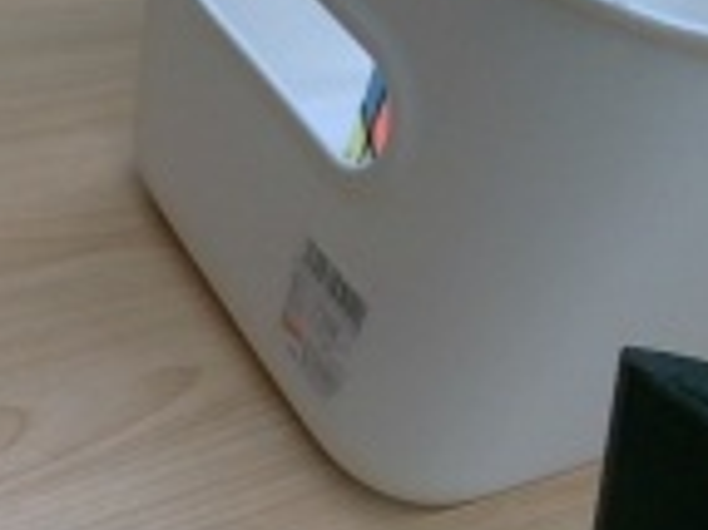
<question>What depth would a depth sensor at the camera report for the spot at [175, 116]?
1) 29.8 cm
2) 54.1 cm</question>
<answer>1</answer>
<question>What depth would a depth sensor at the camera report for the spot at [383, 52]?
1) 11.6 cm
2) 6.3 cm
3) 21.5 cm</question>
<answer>3</answer>
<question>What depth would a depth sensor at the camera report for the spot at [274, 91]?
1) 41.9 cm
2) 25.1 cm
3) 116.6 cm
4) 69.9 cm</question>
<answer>2</answer>
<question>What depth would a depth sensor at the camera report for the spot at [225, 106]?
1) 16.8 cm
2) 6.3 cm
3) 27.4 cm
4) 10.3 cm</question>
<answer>3</answer>
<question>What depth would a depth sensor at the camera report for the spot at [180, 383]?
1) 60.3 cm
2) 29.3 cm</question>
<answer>2</answer>
